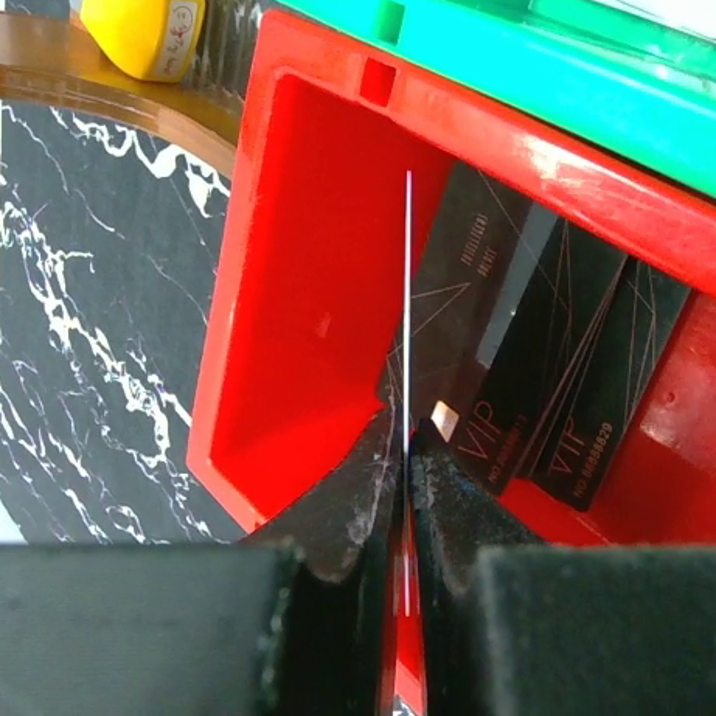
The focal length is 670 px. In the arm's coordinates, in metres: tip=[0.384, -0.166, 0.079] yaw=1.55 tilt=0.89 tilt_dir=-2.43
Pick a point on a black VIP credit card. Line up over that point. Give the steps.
Black VIP credit card: at (609, 382)
Going straight down, the gripper lands at: (517, 380)
Offset right in the picture ≈ 0.024 m
Offset up in the picture ≈ 0.002 m
Picture right, in the arm's axes = (cos(yaw), sin(yaw)) = (cos(1.55), sin(1.55)) = (0.021, 1.000)
Picture up, in the arm's axes = (-sin(yaw), cos(yaw)) = (-1.000, 0.021)
Move = offset right × picture right + offset up × picture up = 0.024 × (0.021, 1.000) + 0.002 × (-1.000, 0.021) = (-0.001, 0.024) m
New position = tip + move = (0.384, -0.166) + (-0.001, 0.024) = (0.383, -0.142) m
Length of the move = √((-0.001)² + 0.024²) = 0.024 m
Already lined up (within 0.02 m)? 0.024 ≥ 0.02, so no
